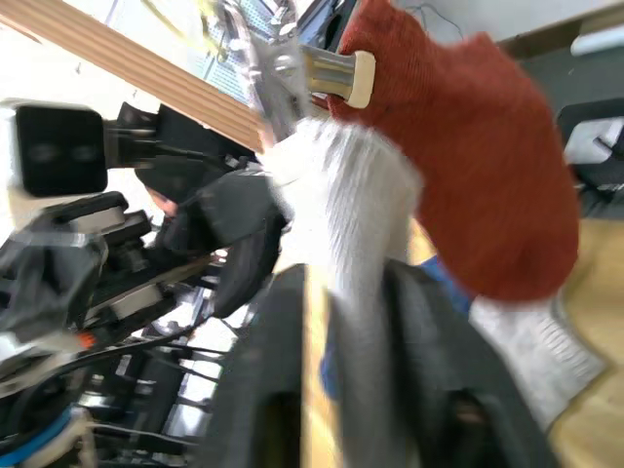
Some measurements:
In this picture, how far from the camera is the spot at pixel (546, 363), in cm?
roughly 25.4cm
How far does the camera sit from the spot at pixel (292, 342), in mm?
roughly 68mm
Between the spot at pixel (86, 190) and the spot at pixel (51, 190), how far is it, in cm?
roughly 1.5cm
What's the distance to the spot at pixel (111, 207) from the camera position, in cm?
roughly 18.5cm
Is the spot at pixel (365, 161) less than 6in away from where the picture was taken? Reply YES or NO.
YES
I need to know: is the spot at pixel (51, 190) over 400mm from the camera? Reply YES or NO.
NO
